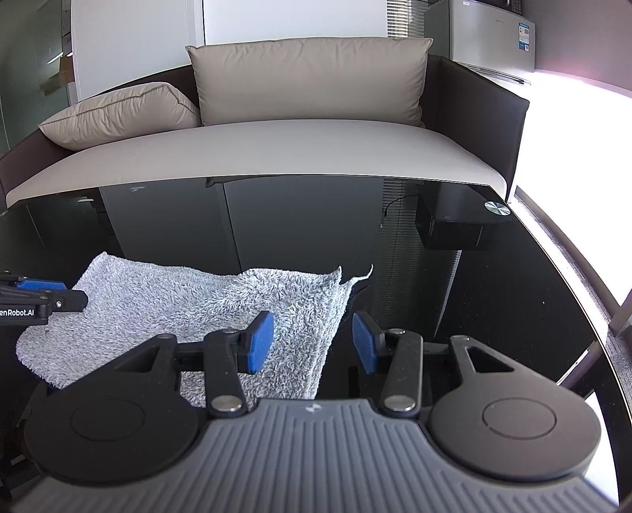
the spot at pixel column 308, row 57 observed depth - 90.1 centimetres
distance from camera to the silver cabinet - 75.5 centimetres
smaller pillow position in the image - column 118, row 112
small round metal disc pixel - column 496, row 207
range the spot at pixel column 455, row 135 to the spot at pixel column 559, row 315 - 83.8 centimetres
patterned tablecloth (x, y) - not in the image
